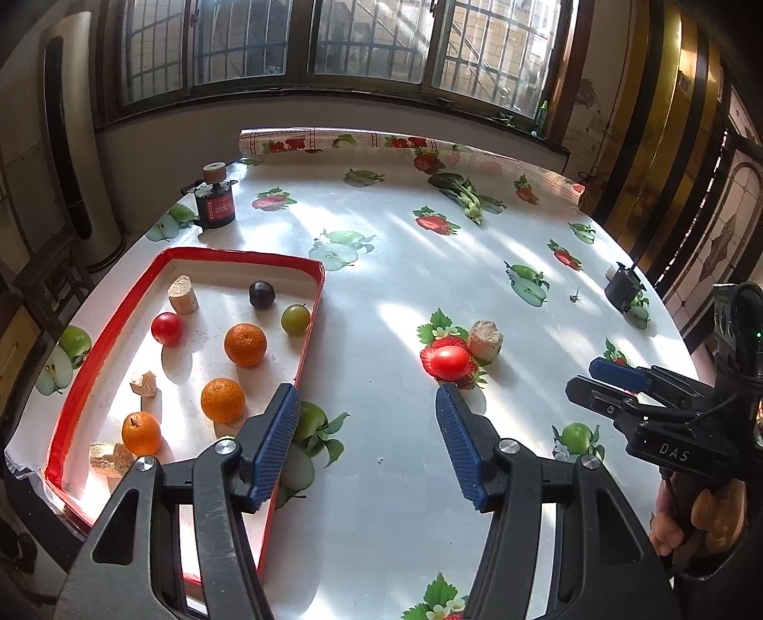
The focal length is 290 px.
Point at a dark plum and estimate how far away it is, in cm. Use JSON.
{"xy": [261, 293], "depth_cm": 27.1}
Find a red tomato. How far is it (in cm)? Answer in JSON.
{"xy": [167, 328], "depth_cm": 22.4}
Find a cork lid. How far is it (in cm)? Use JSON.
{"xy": [214, 172], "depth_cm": 33.1}
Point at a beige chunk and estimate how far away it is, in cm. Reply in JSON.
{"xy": [485, 337], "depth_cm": 26.1}
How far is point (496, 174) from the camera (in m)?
0.613
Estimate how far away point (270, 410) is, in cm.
9.4
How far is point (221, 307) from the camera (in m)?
0.278
